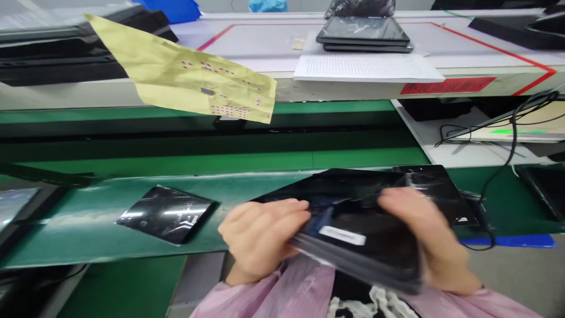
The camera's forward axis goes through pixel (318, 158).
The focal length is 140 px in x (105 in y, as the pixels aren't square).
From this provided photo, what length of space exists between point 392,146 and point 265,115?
2.338ft

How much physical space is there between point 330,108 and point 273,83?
0.635 meters

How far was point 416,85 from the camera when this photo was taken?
23.0cm

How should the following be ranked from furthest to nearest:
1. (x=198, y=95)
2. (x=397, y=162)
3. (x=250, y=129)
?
(x=250, y=129)
(x=397, y=162)
(x=198, y=95)

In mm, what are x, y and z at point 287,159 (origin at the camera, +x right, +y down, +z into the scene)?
(-154, 4, 686)

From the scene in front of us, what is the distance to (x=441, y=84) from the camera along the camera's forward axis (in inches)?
9.05

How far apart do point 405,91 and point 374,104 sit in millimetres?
714

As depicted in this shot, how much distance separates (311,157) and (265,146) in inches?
11.10

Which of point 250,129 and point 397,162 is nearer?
point 397,162

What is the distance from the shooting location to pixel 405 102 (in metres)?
0.817

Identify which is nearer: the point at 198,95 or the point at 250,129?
the point at 198,95

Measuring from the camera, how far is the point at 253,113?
26.5cm

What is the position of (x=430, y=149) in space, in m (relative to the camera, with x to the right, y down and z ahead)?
(0.537, -0.062, 0.677)

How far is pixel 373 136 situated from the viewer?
0.770 meters

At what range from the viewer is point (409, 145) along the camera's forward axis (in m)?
0.771

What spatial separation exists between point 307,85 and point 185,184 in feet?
2.300

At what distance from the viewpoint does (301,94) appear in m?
0.233

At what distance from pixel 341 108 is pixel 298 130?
298mm

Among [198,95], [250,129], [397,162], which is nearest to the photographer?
[198,95]

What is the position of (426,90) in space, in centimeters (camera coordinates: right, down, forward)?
(18.4, -15.5, 24.0)

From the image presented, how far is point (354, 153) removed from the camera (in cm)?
71.1

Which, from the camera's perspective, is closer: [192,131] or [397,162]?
[397,162]

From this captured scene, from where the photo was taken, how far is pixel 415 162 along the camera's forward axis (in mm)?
642
